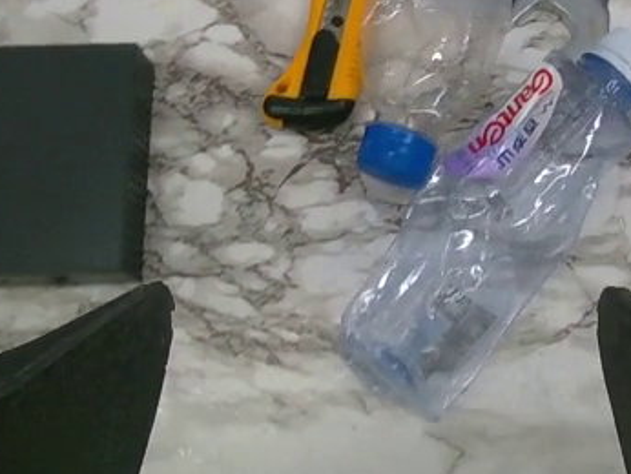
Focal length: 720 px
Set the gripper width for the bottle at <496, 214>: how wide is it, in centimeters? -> About 6.7 cm.
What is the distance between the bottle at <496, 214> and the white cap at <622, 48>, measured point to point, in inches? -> About 3.4 in.
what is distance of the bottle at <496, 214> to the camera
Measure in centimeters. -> About 31.1 cm.
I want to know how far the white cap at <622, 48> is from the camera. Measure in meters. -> About 0.290 m.
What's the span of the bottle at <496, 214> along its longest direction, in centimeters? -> About 17.8 cm.
